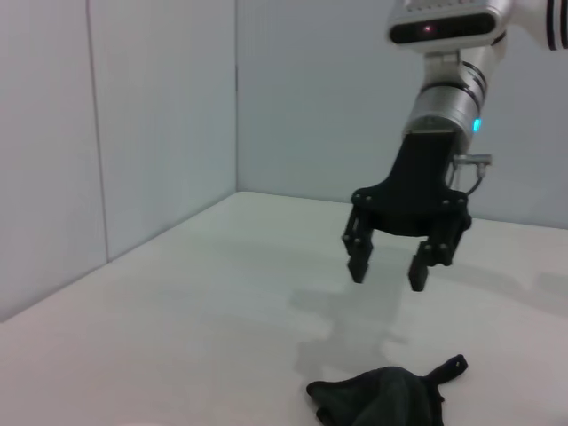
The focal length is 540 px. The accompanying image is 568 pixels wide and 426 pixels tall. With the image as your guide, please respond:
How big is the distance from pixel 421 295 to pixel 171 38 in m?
0.47

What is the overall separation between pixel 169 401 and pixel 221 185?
0.55 m

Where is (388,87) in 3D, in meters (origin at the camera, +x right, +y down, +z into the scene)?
(0.177, -0.206, 0.874)

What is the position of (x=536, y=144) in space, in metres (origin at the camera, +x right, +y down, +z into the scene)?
(0.395, -0.109, 0.835)

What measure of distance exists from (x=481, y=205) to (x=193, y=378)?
2.012ft

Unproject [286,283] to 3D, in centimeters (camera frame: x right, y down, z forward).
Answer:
(0.9, 8.0, 63.4)

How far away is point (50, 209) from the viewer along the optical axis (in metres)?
0.57

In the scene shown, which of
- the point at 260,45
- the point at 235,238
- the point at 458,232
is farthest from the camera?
the point at 260,45

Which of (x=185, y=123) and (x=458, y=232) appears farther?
(x=185, y=123)

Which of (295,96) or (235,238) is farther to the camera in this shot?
(295,96)

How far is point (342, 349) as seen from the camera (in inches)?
19.83

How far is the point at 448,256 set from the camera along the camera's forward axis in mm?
401

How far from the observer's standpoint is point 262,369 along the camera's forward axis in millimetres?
467

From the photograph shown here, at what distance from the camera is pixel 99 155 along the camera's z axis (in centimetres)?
63.1

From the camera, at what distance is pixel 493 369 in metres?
0.48

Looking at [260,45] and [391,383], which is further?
[260,45]

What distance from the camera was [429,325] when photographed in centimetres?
55.3

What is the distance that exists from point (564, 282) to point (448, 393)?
313 mm

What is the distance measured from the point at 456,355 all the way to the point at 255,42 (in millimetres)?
632

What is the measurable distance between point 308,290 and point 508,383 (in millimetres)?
230

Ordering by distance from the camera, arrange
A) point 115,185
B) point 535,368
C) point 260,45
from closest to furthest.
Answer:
point 535,368
point 115,185
point 260,45

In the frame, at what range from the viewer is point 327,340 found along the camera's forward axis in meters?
0.52

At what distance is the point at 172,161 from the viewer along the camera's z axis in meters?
0.78
